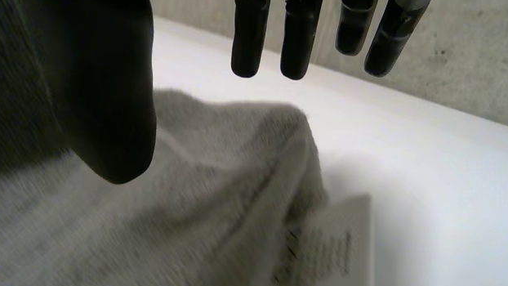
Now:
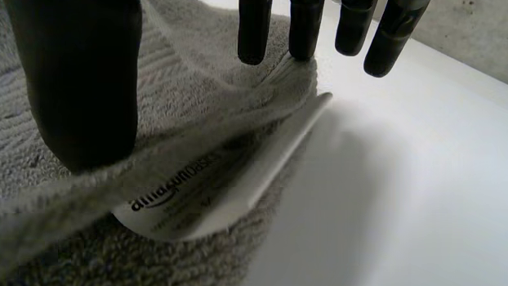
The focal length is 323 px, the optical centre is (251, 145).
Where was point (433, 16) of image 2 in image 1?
[411, 68]
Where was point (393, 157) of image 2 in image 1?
[407, 220]
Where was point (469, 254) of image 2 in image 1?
out of view
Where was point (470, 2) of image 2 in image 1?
[442, 52]
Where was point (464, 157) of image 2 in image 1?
[478, 208]
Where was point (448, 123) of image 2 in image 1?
[453, 173]
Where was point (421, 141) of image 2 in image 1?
[431, 197]
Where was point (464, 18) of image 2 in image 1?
[440, 66]
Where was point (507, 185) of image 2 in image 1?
out of view
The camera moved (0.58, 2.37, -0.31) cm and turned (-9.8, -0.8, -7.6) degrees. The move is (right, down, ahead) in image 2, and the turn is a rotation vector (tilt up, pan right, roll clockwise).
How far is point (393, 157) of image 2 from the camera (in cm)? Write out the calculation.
Match in image 1: (407, 220)
Lens distortion: small
With the camera's turn undone = (407, 220) rotated by (9.8, 0.8, 7.6) degrees = (400, 184)
Parallax in y = 184 - 157 = 27 px
Pixels from centre = 184 - 145 = 39 px
Depth = (focal length × move down - pixels from centre × move ahead) / parallax = (323 × 2.37 - 39 × (-0.31)) / 27 = (765.51 - (-12.09)) / 27 = 777.6 / 27 = 28.8 cm
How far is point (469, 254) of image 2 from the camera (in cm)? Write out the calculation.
Match in image 1: out of view, so can't triangulate
Estimated depth ≈ 22.8 cm
